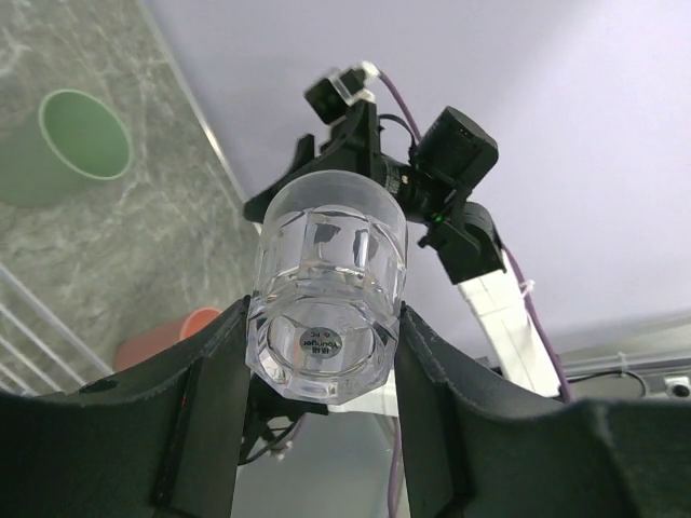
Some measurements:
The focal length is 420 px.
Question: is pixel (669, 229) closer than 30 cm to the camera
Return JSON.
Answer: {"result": false}

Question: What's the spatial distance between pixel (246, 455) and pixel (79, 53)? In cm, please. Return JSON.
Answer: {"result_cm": 60.2}

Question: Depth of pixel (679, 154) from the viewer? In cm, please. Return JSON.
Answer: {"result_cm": 65.1}

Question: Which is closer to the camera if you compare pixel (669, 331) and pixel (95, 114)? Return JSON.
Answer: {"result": "pixel (95, 114)"}

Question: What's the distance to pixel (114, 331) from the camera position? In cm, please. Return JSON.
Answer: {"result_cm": 50.0}

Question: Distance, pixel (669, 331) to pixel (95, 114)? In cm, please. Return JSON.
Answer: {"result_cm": 98.6}

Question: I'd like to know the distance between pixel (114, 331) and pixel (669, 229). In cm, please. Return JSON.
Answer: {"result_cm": 86.1}

